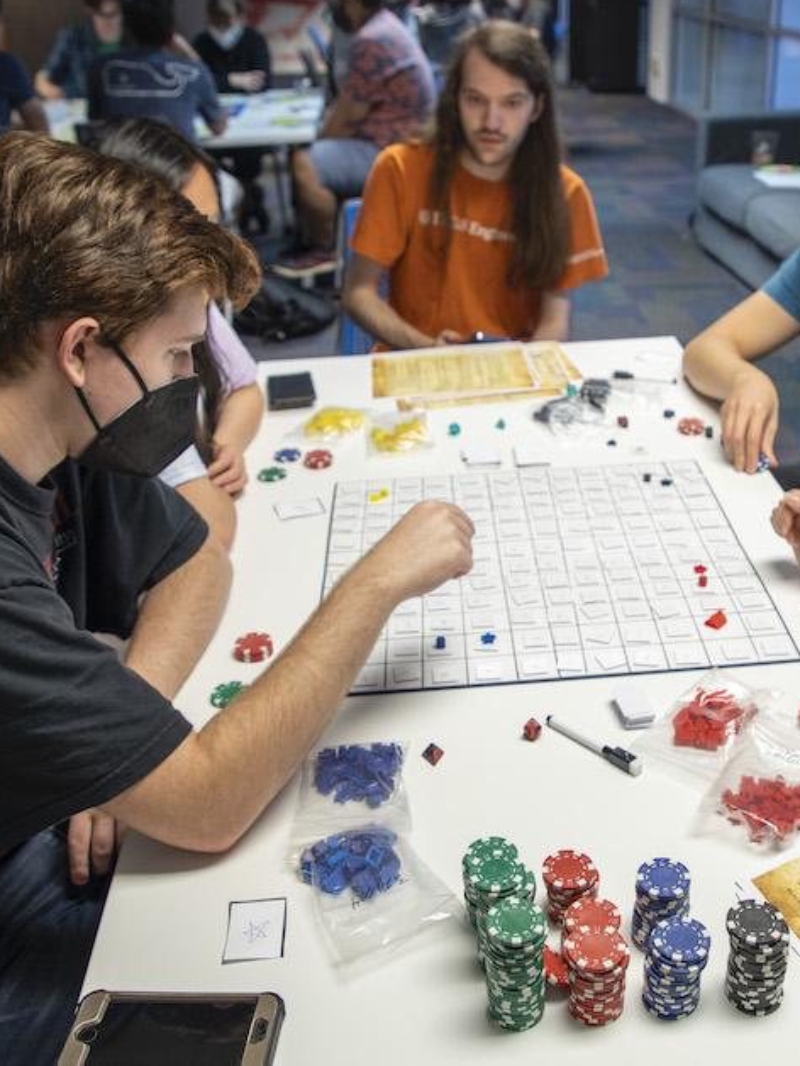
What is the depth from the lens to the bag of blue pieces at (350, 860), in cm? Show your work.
Edges: (299, 864), (401, 864)
Real size across the line of sight ≈ 9.6 cm
Size in pixels = 401 - 299 = 102 px
Focal length ≈ 1050 px
Depth = focal length × real size / size in pixels = 1050 × 9.6 / 102 = 98.8 cm
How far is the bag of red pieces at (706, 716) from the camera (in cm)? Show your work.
Edges: (671, 718), (745, 718)
Real size across the line of sight ≈ 8.1 cm
Size in pixels = 745 - 671 = 74 px
Depth = focal length × real size / size in pixels = 1050 × 8.1 / 74 = 114.9 cm
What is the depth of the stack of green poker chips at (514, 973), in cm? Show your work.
Edges: (513, 898), (513, 1032)
Real size across the line of sight ≈ 10.6 cm
Size in pixels = 1032 - 898 = 134 px
Depth = focal length × real size / size in pixels = 1050 × 10.6 / 134 = 83.1 cm
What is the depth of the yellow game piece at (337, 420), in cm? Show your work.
Edges: (304, 423), (364, 423)
Real size across the line of sight ≈ 11.1 cm
Size in pixels = 364 - 304 = 60 px
Depth = focal length × real size / size in pixels = 1050 × 11.1 / 60 = 194.2 cm
